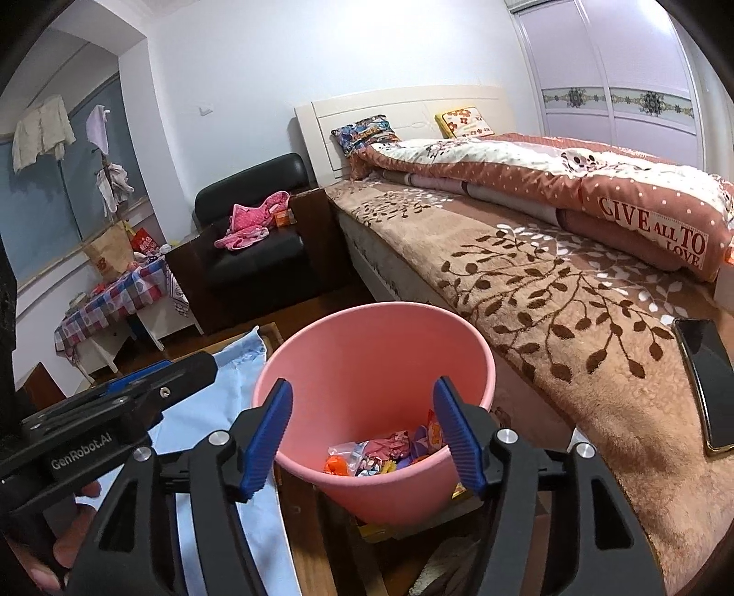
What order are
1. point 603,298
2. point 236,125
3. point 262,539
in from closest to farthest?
1. point 262,539
2. point 603,298
3. point 236,125

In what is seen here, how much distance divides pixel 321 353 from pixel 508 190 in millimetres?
472

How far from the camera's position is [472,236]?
47.2 cm

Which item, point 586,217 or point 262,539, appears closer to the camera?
point 262,539

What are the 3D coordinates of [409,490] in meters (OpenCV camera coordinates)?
(0.033, 0.132, 0.177)

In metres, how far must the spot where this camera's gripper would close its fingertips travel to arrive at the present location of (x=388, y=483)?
0.078

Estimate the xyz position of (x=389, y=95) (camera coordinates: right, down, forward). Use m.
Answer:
(0.172, -1.516, 1.548)

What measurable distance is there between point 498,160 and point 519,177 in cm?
8.7

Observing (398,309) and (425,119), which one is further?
(425,119)

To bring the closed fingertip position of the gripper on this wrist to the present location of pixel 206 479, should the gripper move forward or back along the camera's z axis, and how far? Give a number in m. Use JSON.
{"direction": "back", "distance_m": 0.072}

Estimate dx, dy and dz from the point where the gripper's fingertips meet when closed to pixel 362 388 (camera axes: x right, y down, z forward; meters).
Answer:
(-0.005, 0.064, 0.233)

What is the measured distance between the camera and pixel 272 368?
281 millimetres

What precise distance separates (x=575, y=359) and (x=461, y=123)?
2050mm

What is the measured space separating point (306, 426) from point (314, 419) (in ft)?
0.062

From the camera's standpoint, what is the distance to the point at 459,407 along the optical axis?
3.70 inches

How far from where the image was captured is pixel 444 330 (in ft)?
0.973

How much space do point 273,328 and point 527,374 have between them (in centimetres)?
34.1

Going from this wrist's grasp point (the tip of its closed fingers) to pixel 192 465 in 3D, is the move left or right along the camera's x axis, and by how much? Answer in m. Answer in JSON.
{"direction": "left", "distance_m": 0.050}

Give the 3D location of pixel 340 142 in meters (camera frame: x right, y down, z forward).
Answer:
(-0.159, -1.099, 1.596)

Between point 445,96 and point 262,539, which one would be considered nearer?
point 262,539

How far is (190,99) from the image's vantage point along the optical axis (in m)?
1.294

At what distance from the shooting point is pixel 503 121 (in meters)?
1.791

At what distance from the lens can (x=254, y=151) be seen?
164.1 centimetres

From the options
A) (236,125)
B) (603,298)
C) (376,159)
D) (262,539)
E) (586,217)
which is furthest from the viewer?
(236,125)

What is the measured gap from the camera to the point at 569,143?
1.088m

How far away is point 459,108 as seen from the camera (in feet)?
5.506

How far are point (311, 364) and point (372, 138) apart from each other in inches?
66.41
